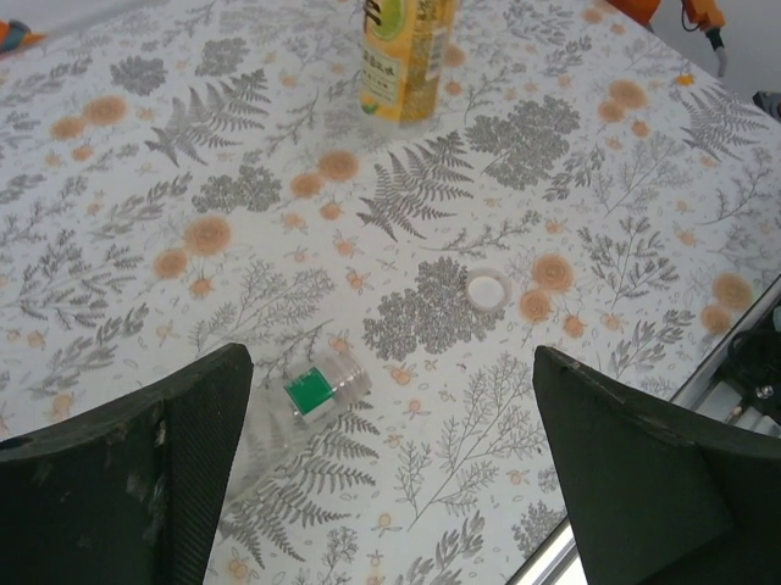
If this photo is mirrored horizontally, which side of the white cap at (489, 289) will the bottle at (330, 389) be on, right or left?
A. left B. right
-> B.
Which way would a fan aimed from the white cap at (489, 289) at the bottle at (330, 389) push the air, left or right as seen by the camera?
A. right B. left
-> B.
